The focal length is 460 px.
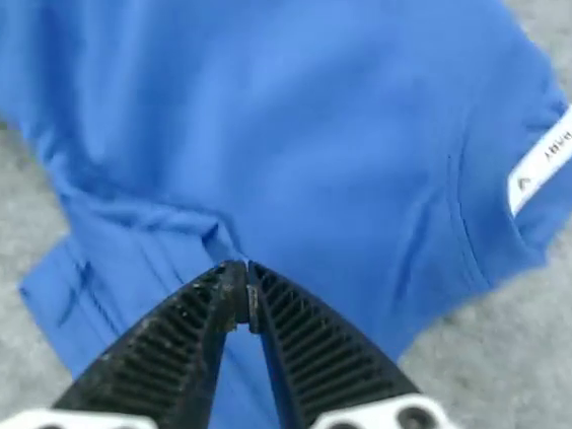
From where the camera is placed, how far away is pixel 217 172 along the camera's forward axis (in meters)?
0.161

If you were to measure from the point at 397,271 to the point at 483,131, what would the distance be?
66mm

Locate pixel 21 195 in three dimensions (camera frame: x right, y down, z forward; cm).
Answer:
(-8.8, -0.6, 15.2)

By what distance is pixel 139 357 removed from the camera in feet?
0.300

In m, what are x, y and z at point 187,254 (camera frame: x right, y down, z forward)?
(-0.034, 0.014, 0.160)

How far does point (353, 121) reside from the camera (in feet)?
0.561

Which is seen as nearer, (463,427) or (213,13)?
(213,13)

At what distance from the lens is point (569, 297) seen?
0.698 ft

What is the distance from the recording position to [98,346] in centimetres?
16.5

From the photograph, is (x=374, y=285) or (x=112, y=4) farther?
(x=374, y=285)

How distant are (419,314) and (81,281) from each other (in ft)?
0.412

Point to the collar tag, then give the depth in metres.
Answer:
(552, 154), 0.185 metres

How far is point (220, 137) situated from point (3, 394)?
116 millimetres

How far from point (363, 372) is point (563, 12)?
18.3cm

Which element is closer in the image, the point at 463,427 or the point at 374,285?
the point at 374,285

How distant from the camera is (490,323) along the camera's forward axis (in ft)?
0.672

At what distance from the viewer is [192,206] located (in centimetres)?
16.1

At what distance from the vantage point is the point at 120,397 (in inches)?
3.21
